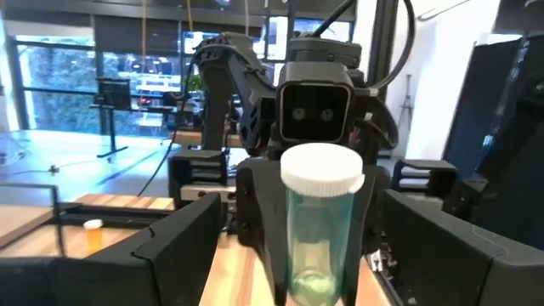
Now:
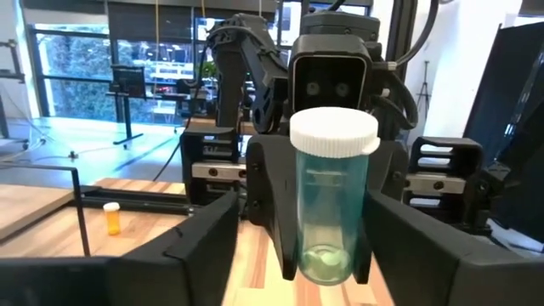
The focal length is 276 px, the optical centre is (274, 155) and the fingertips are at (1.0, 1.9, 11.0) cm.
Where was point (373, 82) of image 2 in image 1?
[356, 106]
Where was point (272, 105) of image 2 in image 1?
[259, 123]
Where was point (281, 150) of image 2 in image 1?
[270, 175]
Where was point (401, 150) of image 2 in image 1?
[383, 175]
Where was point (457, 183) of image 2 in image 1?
[436, 203]
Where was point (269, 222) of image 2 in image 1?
[258, 243]
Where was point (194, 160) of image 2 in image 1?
[182, 183]
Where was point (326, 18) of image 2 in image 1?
[311, 44]
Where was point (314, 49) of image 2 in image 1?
[300, 78]
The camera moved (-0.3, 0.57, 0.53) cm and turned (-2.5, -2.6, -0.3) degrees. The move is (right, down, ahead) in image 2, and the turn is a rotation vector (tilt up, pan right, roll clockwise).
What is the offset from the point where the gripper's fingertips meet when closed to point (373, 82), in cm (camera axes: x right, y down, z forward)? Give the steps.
Same point in image 1: (356, 106)
Lens distortion: small
Corrected for the turn = (356, 106) rotated by (2.5, 2.6, 0.3) degrees = (371, 93)
Parallax in y = 93 − 82 = 11 px
Pixels from centre = 93 − 155 = -62 px
Depth = (focal length × move down − pixels from centre × move ahead) / parallax = (276 × 0.57 − (-62) × 0.53) / 11 = (157.32 − (-32.86)) / 11 = 190.18 / 11 = 17.3 cm
Right of the camera = (x − centre x) × depth / focal length = (373 − 274) × 17.3 / 276 = 6.2 cm
Down from the camera = (y − centre y) × depth / focal length = (82 − 155) × 17.3 / 276 = -4.6 cm
Offset = (right, down, depth) − fingertips = (6.2, -4.6, 17.3) − (1.0, 1.9, 11.0) = (5.2, -6.5, 6.3) cm
Between the fingers? no
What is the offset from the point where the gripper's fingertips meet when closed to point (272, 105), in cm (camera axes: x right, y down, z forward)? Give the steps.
Same point in image 1: (259, 123)
Lens distortion: small
Corrected for the turn = (259, 123) rotated by (2.5, 2.6, 0.3) degrees = (272, 111)
Parallax in y = 111 − 105 = 6 px, too small to triangulate
Estimated depth ≈ 27.7 cm
Right of the camera = (x − centre x) × depth / focal length = (272 − 274) × 27.7 / 276 = -0.2 cm
Down from the camera = (y − centre y) × depth / focal length = (105 − 155) × 27.7 / 276 = -5.0 cm
Offset = (right, down, depth) − fingertips = (-0.2, -5.0, 27.7) − (1.0, 1.9, 11.0) = (-1.2, -6.9, 16.7) cm
Between the fingers? no
